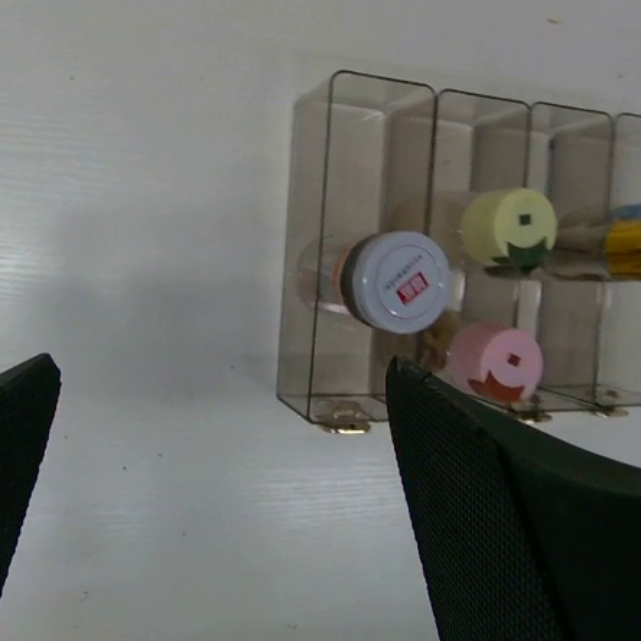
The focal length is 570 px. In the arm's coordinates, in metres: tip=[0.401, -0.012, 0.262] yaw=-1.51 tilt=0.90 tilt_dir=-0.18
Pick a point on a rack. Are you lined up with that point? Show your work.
Rack: at (344, 367)
Where the gripper would land if lowered straight down: (128, 316)
Gap right in the image ≈ 0.165 m
Gap up in the image ≈ -0.040 m
Image right, in the arm's axes = (cos(yaw), sin(yaw)) = (cos(-1.51), sin(-1.51)) = (0.061, -0.998)
Image up, in the arm's axes = (-sin(yaw), cos(yaw)) = (0.998, 0.061)
Move = gap right · image right + gap up · image up = 0.165 · (0.061, -0.998) + (-0.040) · (0.998, 0.061) = (-0.030, -0.167) m
New position = tip + move = (0.401, -0.012) + (-0.030, -0.167) = (0.371, -0.179) m
Distance to move = √((-0.030)² + (-0.167)²) = 0.170 m
Lined up (within 0.02 m)? 0.170 ≥ 0.02, so no
